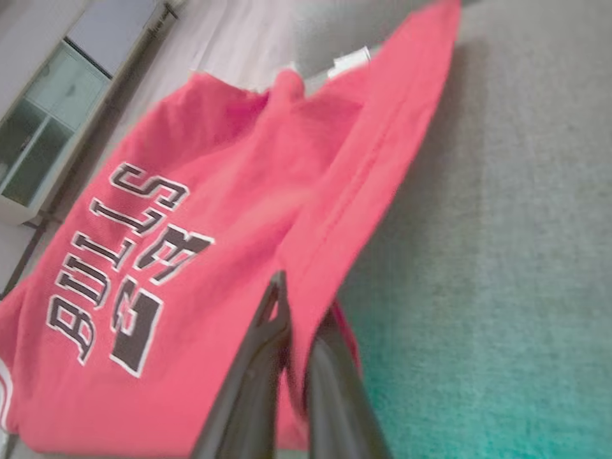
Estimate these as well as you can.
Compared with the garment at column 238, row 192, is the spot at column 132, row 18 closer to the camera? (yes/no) No.
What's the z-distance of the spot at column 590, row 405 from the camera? 73 mm.
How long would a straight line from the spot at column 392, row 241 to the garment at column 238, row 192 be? 100 mm.
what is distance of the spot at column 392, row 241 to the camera 125 mm.
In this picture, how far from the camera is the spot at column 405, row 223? 126 mm.
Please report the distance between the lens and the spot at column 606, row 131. 105 mm.
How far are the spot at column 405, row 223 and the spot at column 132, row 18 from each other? 2828 mm.
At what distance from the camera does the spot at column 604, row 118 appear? 107 mm.
